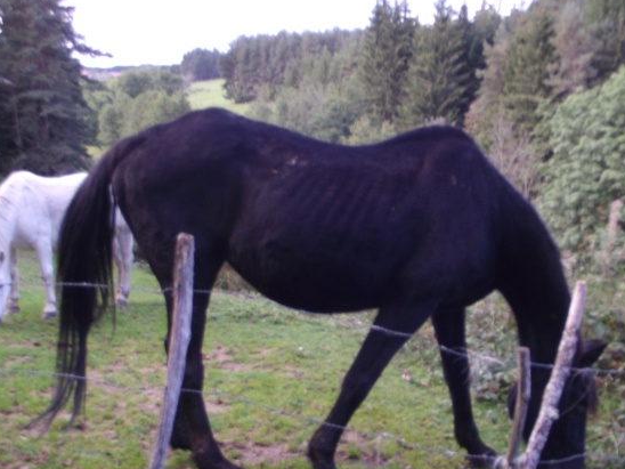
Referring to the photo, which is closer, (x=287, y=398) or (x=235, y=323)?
(x=287, y=398)

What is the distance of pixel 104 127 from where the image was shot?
32062mm

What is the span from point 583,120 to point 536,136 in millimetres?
10805

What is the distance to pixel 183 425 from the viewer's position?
3860 mm

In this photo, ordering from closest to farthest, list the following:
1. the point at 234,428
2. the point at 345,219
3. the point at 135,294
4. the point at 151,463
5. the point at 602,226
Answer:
1. the point at 151,463
2. the point at 345,219
3. the point at 234,428
4. the point at 135,294
5. the point at 602,226

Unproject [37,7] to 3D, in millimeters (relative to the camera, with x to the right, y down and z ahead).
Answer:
(-10264, -8461, 24677)

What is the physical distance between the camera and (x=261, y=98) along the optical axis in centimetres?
4337

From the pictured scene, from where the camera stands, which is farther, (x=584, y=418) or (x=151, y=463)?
(x=584, y=418)

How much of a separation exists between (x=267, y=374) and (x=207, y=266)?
8.18ft

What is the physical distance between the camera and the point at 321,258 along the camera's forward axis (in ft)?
11.6

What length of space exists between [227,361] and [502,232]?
11.9 feet

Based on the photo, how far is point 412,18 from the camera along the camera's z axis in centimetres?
5039

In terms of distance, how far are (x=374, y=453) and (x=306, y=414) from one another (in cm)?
82

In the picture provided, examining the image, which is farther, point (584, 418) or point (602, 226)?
point (602, 226)

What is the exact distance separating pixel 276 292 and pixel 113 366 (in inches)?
109

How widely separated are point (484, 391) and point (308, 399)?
165cm

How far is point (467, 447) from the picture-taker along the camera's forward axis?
4180mm

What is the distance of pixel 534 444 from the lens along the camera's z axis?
212 cm

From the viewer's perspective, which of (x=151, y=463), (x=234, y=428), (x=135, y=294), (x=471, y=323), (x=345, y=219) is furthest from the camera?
(x=135, y=294)

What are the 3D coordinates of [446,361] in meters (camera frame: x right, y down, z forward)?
(0.91, 0.86, 4.13)

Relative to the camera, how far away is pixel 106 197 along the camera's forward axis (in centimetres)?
391

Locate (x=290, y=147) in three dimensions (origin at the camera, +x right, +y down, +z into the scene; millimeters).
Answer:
(-128, -512, 3750)

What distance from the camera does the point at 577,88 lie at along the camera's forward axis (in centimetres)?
3324
